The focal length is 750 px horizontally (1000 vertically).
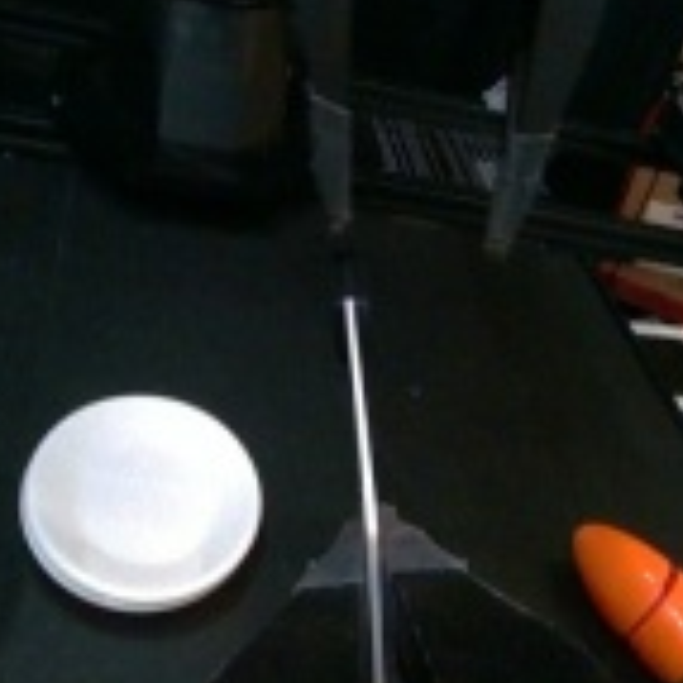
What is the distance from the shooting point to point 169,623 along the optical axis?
1.000 ft

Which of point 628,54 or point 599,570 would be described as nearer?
point 599,570

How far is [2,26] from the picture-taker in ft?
2.192

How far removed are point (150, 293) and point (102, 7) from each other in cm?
30.5

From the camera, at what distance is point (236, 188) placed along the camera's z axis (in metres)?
0.549

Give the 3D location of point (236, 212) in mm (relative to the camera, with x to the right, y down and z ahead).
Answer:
(-75, -69, 550)

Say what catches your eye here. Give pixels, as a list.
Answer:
- knife [365,446]

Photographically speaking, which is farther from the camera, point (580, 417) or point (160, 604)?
point (580, 417)

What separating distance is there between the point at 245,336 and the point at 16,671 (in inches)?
8.30

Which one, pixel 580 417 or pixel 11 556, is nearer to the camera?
pixel 11 556

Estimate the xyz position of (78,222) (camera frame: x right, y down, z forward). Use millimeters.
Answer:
(-175, -59, 510)

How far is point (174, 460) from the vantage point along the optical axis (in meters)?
0.359

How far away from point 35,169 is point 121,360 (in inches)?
7.31

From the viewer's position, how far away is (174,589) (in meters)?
0.305

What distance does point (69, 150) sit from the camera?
0.564 metres

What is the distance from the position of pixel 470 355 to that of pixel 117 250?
0.766 feet

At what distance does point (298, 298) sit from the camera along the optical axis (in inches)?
19.23

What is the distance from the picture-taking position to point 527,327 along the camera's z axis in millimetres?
512
